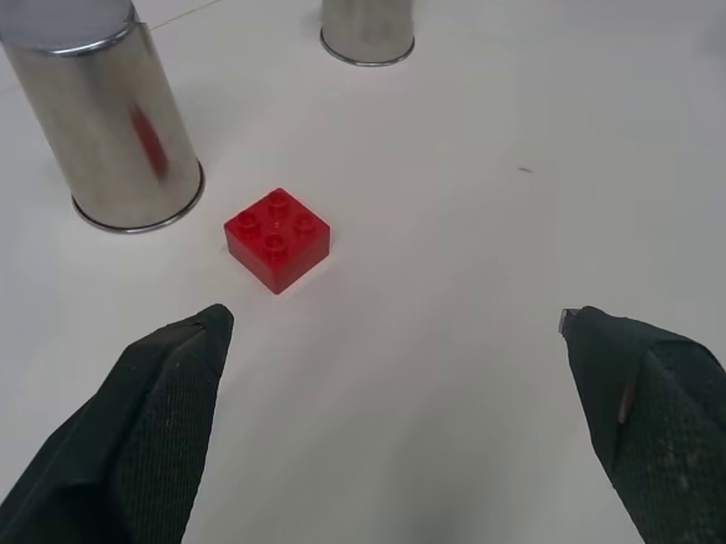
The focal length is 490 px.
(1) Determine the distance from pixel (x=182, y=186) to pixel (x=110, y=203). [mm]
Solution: My estimate is 31 mm.
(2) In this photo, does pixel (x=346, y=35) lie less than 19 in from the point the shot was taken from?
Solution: yep
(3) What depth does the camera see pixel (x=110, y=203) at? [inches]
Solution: Somewhere near 8.2 in.
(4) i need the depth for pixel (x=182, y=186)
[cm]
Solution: About 22.2 cm from the camera.
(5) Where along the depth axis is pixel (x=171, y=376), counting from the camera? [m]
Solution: The depth is 0.071 m.
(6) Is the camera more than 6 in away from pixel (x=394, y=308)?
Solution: yep
